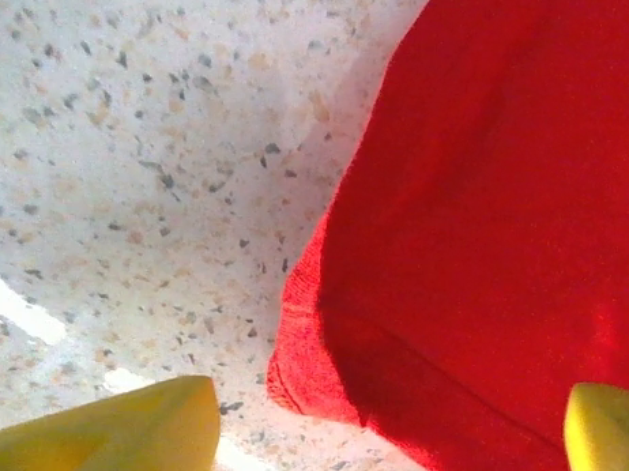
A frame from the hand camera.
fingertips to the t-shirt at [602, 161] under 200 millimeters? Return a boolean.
True

